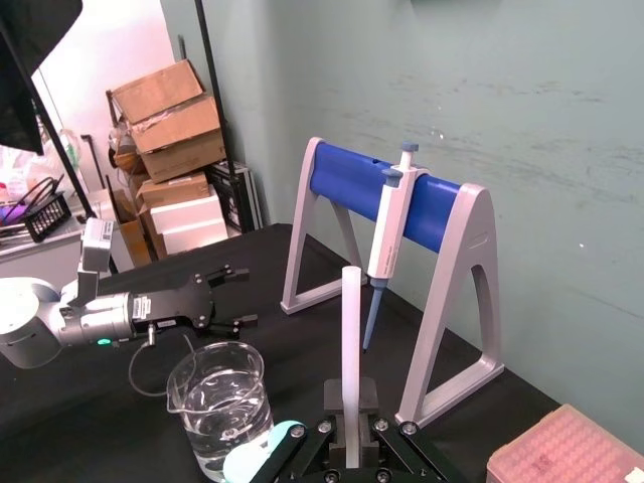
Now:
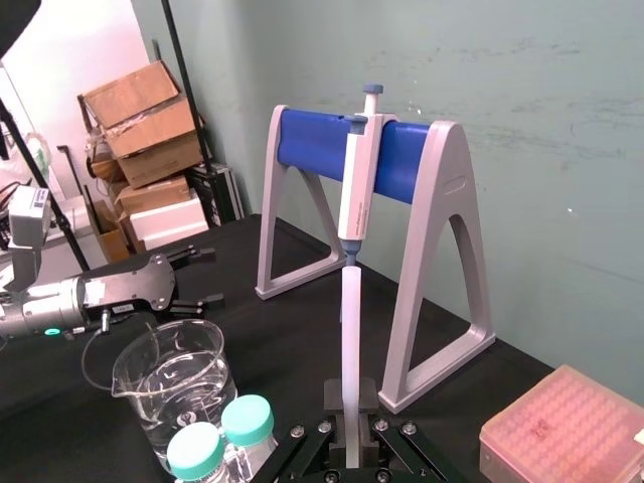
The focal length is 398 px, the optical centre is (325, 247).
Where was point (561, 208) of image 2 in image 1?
[574, 243]
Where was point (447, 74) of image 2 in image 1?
[471, 106]
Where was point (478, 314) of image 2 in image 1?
[489, 345]
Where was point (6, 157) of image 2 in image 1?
[40, 152]
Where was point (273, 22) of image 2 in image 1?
[302, 34]
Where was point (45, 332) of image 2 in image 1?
[98, 342]
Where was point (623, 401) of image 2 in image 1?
[617, 443]
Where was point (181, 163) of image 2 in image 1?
[202, 160]
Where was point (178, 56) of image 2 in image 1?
[209, 63]
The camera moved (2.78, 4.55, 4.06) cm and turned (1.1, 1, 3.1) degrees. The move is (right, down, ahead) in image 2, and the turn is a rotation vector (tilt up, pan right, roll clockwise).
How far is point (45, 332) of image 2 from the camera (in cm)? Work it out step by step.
Same point in image 1: (98, 342)
Lens distortion: small
With the camera's turn undone = (98, 342) rotated by (-1.1, -1, -3.1) degrees = (93, 364)
Shift in x = 93 − 45 = 48 px
Pixels from centre = 93 − 325 = -232 px
Depth = (focal length × move right − pixels from centre × move ahead) ÷ shift = (398 × 2.78 − (-232) × 4.06) ÷ 48 = (1106.44 − (-941.92)) ÷ 48 = 2048.36 ÷ 48 = 42.7 cm
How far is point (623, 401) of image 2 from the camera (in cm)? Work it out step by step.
Same point in image 1: (617, 443)
Lens distortion: small
With the camera's turn undone = (617, 443) rotated by (-1.1, -1, -3.1) degrees = (619, 434)
Shift in y = 434 − 401 = 33 px
Pixels from centre = 434 − 247 = 187 px
Depth = (focal length × move down − pixels from centre × move ahead) ÷ shift = (398 × 4.55 − 187 × 4.06) ÷ 33 = (1810.9 − 759.22) ÷ 33 = 1051.68 ÷ 33 = 31.9 cm
